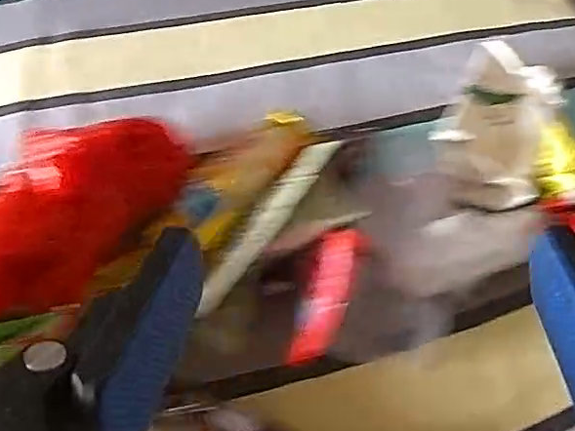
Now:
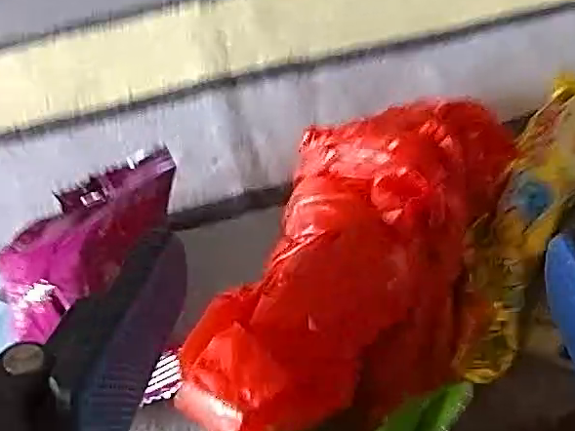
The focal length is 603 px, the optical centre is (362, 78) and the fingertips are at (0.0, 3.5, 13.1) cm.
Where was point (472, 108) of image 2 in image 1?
[144, 129]
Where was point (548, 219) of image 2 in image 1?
[220, 219]
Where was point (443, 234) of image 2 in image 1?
[92, 213]
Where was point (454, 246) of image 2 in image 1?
[102, 222]
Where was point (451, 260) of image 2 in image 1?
[97, 231]
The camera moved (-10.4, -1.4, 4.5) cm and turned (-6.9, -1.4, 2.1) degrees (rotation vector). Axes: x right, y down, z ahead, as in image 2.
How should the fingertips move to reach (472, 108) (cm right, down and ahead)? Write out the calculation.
Match in image 1: (144, 129)
Lens distortion: small
Without the rotation = (144, 129) rotated by (6.9, 1.4, -2.1) degrees = (162, 64)
Parallax in x = 162 - 472 = -310 px
Pixels from centre = 162 - 362 = -200 px
Depth = (focal length · move right - pixels from centre · move ahead) / parallax = (603 · (-10.4) - (-200) · 4.5) / (-310) = (-6271.2 - (-900)) / (-310) = -5371.2 / (-310) = 17.3 cm
Right of the camera = (x - centre x) · depth / focal length = (472 - 362) · 17.3 / 603 = 3.2 cm
Down from the camera = (y - centre y) · depth / focal length = (108 - 78) · 17.3 / 603 = 0.9 cm
From the fingertips = (right, down, depth) - fingertips = (3.2, 0.9, 17.3) - (0.0, 3.5, 13.1) = (3.2, -2.6, 4.2) cm
Between the fingers? no
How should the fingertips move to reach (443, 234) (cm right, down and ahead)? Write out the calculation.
Match in image 1: (92, 213)
Lens distortion: too large to triangulate
Depth ≈ 14.1 cm
Right of the camera ≈ 2.0 cm
Down from the camera ≈ 3.8 cm
From the fingertips = (right, down, depth) - fingertips = (2.0, 3.8, 14.1) - (0.0, 3.5, 13.1) = (2.0, 0.3, 1.0) cm
Between the fingers? maybe
